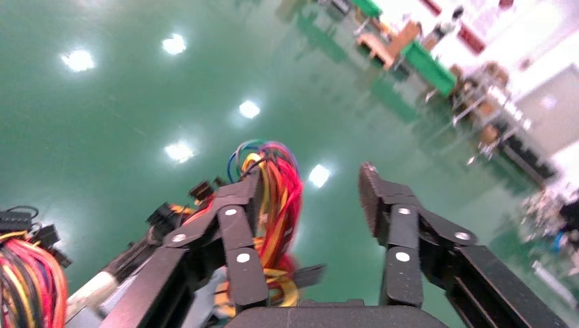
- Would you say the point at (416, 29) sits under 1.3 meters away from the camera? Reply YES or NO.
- NO
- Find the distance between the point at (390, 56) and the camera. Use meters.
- approx. 3.29 meters
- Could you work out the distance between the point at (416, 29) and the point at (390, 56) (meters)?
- approx. 0.36 meters
